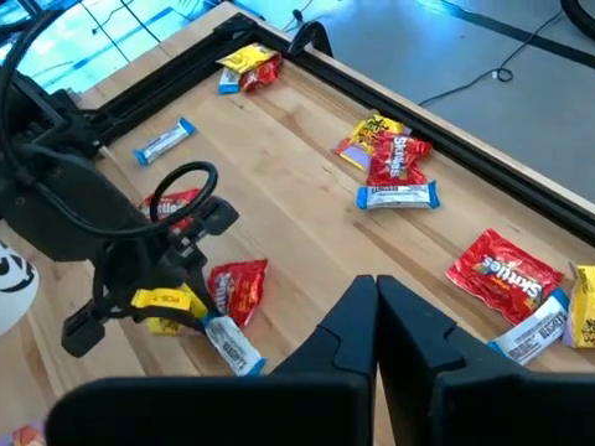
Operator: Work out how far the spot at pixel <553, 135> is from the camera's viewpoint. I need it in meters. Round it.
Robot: 1.42 metres
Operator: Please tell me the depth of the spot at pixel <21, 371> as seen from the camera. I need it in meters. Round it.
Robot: 0.48 metres
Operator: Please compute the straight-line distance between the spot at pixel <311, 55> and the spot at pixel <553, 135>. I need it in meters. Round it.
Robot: 1.23 metres
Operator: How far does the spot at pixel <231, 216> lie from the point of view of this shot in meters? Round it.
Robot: 0.38 metres
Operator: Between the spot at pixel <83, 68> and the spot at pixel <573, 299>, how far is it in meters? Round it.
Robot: 2.95 metres
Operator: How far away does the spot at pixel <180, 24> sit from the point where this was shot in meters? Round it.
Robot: 2.62 metres
